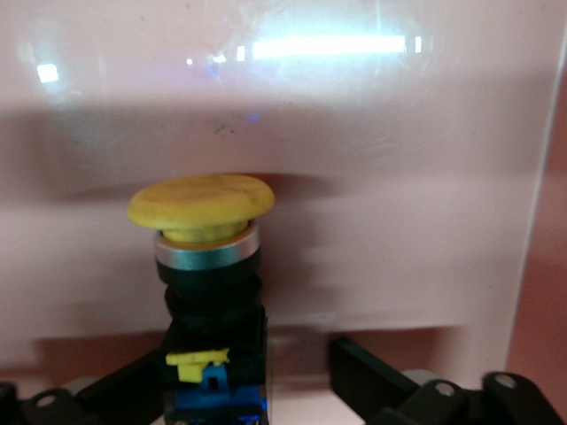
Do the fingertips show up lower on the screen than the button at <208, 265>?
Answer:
yes
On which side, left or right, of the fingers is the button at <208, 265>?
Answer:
left
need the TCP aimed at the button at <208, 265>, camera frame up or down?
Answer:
up
